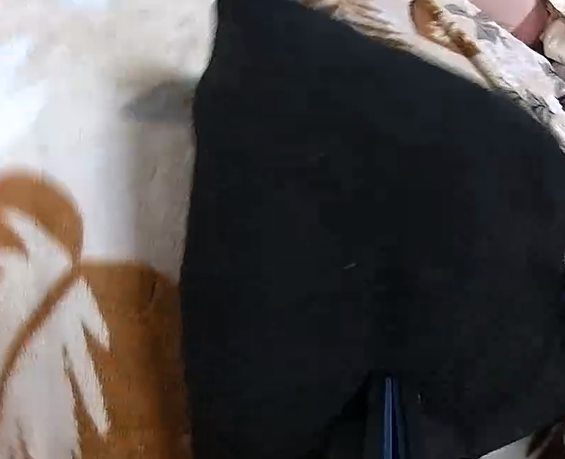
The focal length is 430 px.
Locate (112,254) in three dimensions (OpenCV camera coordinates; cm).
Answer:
(-5.6, 0.7, 13.4)

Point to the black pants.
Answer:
(367,217)

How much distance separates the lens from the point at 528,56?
61.6cm

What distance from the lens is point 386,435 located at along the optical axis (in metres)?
0.088

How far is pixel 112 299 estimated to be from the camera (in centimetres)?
12.5

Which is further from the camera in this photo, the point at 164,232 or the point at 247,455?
the point at 164,232

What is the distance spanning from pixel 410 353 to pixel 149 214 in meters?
0.100

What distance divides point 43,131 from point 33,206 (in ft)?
0.119

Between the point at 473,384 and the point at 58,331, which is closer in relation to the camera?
the point at 58,331

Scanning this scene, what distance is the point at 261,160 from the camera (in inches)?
5.28

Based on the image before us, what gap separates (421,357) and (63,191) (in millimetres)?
135

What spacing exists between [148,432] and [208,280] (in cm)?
4.6

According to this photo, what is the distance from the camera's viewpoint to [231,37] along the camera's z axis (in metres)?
0.156

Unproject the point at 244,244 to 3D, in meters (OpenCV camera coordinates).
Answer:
(-0.011, 0.004, 0.123)

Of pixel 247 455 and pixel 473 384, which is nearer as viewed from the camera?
pixel 247 455

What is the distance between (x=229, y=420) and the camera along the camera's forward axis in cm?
10.3

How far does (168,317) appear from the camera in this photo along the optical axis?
0.426 ft

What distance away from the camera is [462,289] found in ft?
0.471
